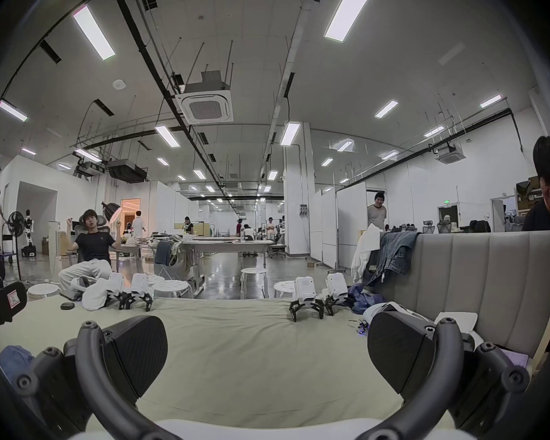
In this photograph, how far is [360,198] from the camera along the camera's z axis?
3.253 metres

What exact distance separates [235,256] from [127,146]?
6.431m

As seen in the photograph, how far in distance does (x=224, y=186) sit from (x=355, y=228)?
19.353ft

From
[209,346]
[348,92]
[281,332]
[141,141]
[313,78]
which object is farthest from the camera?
[141,141]

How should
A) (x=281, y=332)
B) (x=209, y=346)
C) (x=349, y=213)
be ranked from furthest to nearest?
(x=349, y=213) > (x=281, y=332) > (x=209, y=346)

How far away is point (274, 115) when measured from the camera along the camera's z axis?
465.1 cm

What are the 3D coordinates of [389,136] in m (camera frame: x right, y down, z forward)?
(5.106, -3.721, 6.571)

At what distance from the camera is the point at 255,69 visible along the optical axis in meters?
3.798

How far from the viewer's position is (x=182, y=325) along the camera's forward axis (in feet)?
2.018

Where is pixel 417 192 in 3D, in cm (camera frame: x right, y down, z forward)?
(554.5, -109.5, 564.1)

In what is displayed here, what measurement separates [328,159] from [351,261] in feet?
17.846

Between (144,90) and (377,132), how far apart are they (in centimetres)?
868.7

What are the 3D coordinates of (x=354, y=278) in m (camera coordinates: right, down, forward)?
(0.477, 0.342, 0.984)

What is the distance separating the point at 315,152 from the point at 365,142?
2527mm

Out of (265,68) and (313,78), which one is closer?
(265,68)

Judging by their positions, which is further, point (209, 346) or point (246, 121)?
point (246, 121)

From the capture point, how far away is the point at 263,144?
275.96 inches

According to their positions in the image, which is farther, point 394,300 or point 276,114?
point 276,114

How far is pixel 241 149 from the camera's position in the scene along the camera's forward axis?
7.301 m

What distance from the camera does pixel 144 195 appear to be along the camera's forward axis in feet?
19.662

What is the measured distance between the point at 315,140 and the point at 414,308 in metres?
7.384

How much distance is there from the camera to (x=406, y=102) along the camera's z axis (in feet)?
13.935

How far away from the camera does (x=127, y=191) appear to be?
5809mm
